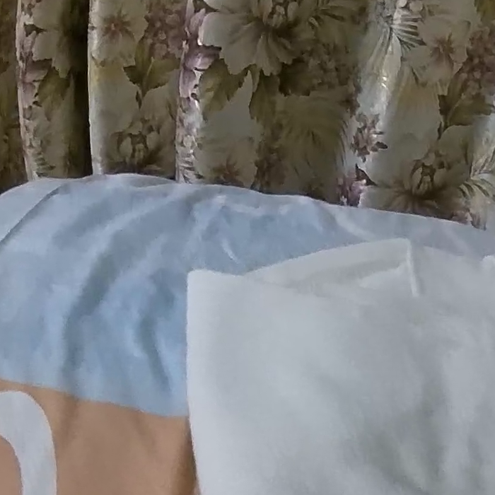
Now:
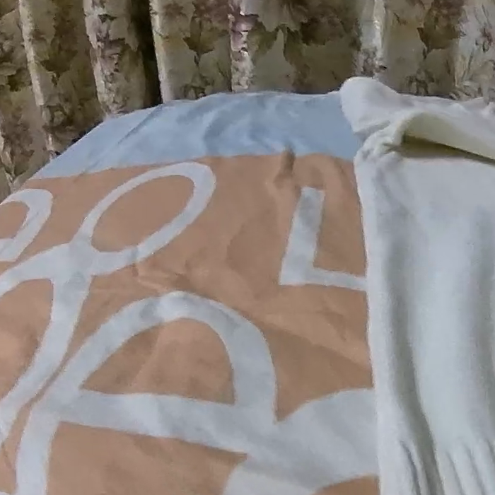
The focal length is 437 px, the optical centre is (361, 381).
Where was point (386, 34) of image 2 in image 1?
[395, 98]
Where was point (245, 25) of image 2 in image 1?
[201, 61]
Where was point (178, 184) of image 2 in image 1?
out of view
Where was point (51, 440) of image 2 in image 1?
out of view
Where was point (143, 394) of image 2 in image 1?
out of view
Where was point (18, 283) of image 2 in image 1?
out of view
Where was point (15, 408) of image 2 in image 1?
out of view
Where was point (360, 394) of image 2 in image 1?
out of view
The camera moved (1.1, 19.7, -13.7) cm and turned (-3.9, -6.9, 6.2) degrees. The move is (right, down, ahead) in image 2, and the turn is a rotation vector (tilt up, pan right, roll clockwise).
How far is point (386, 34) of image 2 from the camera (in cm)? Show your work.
Same point in image 1: (395, 98)
Lens distortion: too large to triangulate
Estimated depth ≈ 52.9 cm
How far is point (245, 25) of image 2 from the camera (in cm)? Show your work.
Same point in image 1: (201, 61)
Lens distortion: too large to triangulate
Estimated depth ≈ 48.1 cm
